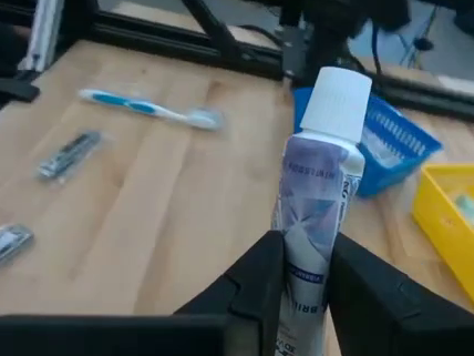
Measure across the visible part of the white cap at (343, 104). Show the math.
Physical size ≈ 1.6 cm
Opposite edges: (312, 96), (365, 110)
Size in pixels = √((365 - 312)² + (110 - 96)²) = 55 px
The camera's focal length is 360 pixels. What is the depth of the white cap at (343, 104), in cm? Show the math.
Depth = focal length · physical size / size in pixels = 360 · 1.6 / 55 = 10.5 cm
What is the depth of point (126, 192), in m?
0.33
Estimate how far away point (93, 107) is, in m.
0.41
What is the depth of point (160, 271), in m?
0.28
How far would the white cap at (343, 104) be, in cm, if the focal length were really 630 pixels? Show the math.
Depth = focal length · physical size / size in pixels = 630 · 1.6 / 55 = 18.3 cm
